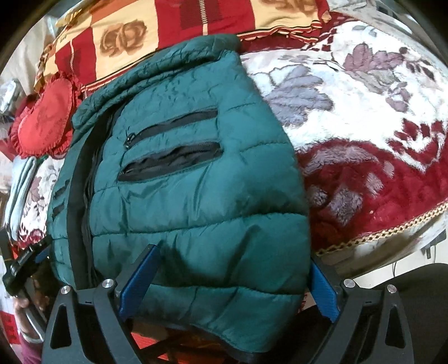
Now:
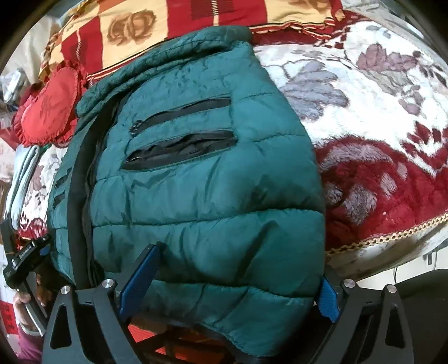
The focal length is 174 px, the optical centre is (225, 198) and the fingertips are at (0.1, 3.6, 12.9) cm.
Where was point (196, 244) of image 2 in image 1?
[188, 249]
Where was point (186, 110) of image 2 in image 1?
[175, 123]
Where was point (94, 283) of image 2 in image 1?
[94, 286]
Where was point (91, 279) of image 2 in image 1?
[92, 285]
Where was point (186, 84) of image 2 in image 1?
[175, 97]
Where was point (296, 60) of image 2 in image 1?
[282, 67]
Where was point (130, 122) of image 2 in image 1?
[124, 135]
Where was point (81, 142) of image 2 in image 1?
[78, 155]
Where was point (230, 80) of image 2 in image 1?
[216, 91]
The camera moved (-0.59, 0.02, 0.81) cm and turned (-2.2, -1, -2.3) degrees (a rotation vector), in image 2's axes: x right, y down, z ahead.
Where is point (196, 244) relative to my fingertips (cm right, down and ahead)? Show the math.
In image 1: (188, 249)
Lens distortion: small
Corrected for the turn = (188, 249) rotated by (2.2, 1, 2.3) degrees = (190, 240)
Parallax in x = 190 - 196 = -6 px, too small to triangulate
Estimated depth ≈ 9.8 cm
Right of the camera = (x - centre x) · depth / focal length = (196 - 225) · 9.8 / 174 = -1.6 cm
Down from the camera = (y - centre y) · depth / focal length = (244 - 198) · 9.8 / 174 = 2.6 cm
Offset = (right, down, depth) - fingertips = (-1.6, 2.6, 9.8) - (0.1, 3.6, 12.9) = (-1.7, -1.0, -3.1) cm
Is that point where the fingertips would close? maybe
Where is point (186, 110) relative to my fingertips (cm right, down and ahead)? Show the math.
In image 1: (175, 123)
Lens distortion: too large to triangulate
Estimated depth ≈ 13.6 cm
Right of the camera ≈ -3.5 cm
Down from the camera ≈ -7.8 cm
Offset = (right, down, depth) - fingertips = (-3.5, -7.8, 13.6) - (0.1, 3.6, 12.9) = (-3.6, -11.4, 0.7) cm
Is that point where the fingertips would close? no
